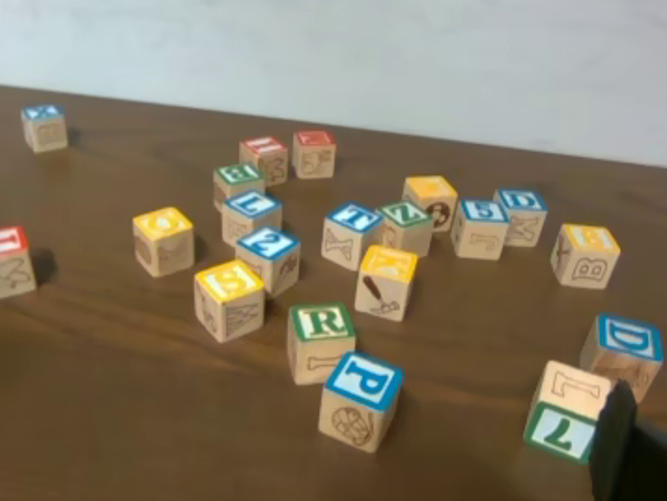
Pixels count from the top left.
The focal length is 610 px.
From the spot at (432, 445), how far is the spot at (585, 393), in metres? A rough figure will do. 0.08 m.
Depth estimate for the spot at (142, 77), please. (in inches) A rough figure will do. 24 in.
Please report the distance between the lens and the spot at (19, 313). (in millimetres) 338 mm.
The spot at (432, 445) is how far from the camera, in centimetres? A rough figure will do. 29 cm.
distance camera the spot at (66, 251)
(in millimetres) 393 mm.
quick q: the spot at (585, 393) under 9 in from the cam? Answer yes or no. No.
